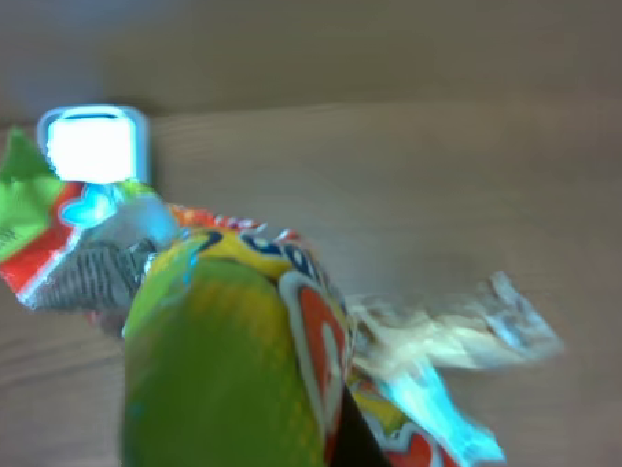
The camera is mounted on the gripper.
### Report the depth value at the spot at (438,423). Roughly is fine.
40 cm

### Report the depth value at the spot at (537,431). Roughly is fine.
43 cm

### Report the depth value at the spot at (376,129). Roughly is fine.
53 cm

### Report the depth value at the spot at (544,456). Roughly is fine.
43 cm

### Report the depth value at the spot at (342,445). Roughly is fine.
6 cm

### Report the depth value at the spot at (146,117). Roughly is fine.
52 cm

